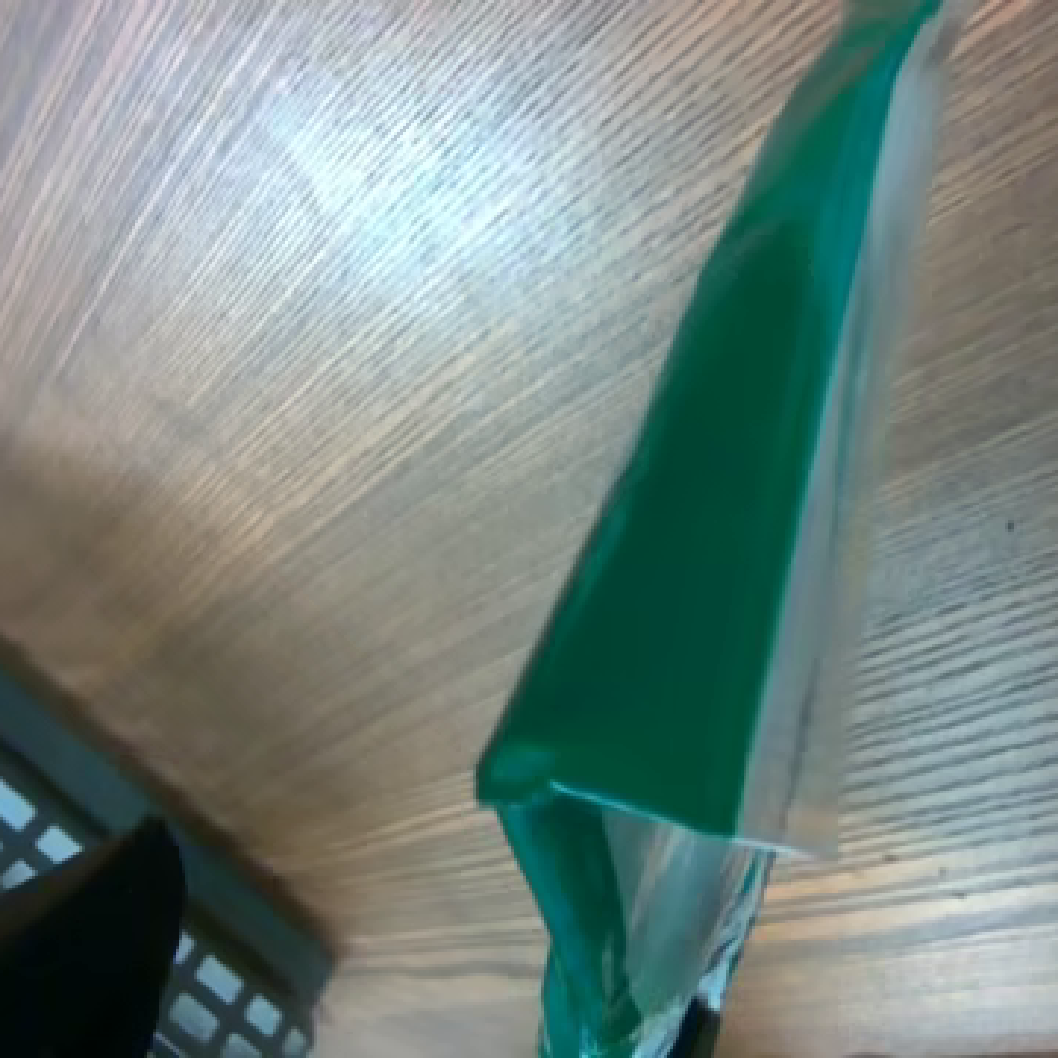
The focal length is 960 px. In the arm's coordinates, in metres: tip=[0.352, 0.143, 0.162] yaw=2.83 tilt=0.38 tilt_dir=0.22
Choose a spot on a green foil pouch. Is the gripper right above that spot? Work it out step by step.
Green foil pouch: pixel (645, 656)
Where the gripper would land: (881, 278)
Offset right in the picture ≈ 0.007 m (measured in the arm's xy plane; from this camera angle, the point appears left of the landing spot)
Offset up in the picture ≈ 0.047 m (measured in the arm's xy plane; from this camera angle, the point appears below the landing spot)
Picture right, in the arm's axes = (cos(yaw), sin(yaw)) = (cos(2.83), sin(2.83)) = (-0.952, 0.307)
Picture up, in the arm's axes = (-sin(yaw), cos(yaw)) = (-0.307, -0.952)
Move = offset right × picture right + offset up × picture up = 0.007 × (-0.952, 0.307) + 0.047 × (-0.307, -0.952) = (-0.021, -0.043) m
Goal = tip + move = (0.352, 0.143) + (-0.021, -0.043) = (0.331, 0.100) m
Distance to move = √((-0.021)² + (-0.043)²) = 0.048 m
Lined up (within 0.02 m)? 0.048 ≥ 0.02, so no
